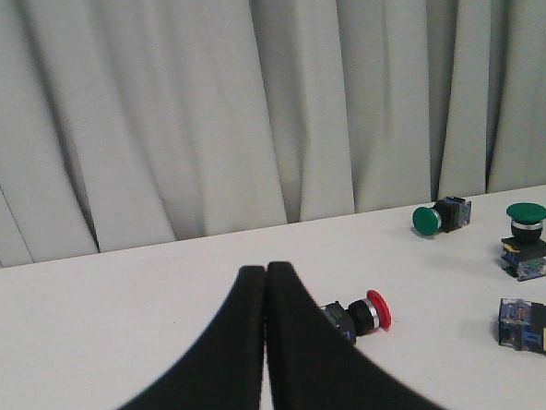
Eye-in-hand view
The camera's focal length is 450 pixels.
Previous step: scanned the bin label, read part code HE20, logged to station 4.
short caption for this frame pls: Push-buttons on a white table by a curtain
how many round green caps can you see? There are two green caps.
Say the depth of pixel (350, 337). Use meters. About 0.411 m.
Say the depth of the red-capped push-button at (362, 314). Use meters. About 0.416 m.
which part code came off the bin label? HE20
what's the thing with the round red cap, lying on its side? a push-button switch
How far does the camera sit from pixel (515, 146) (meters)? About 0.651 m.
Work out how far the white table at (92, 307) is from the camera's viewpoint. Use meters. About 0.539 m.
